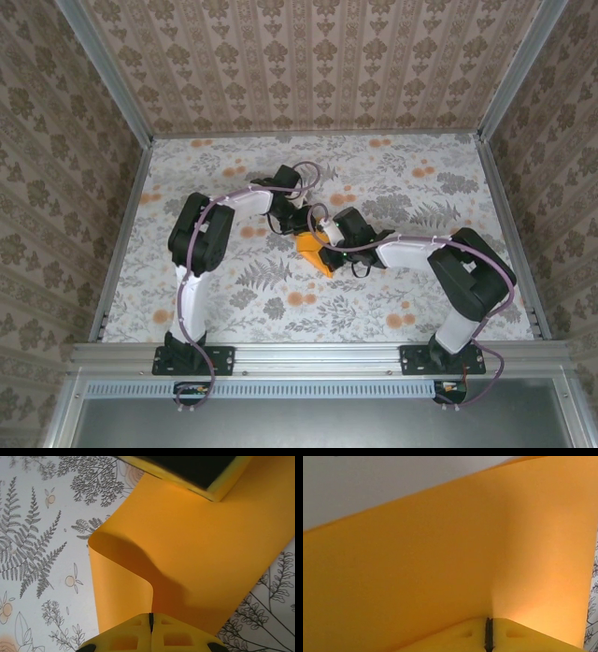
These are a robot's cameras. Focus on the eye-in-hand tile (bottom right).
(1) In the end effector's frame, what displacement reaches the sheet at (465, 547) in cm? Answer in a sentence.
Solution: Move 0.6 cm left, 3.3 cm up and 0.4 cm back.
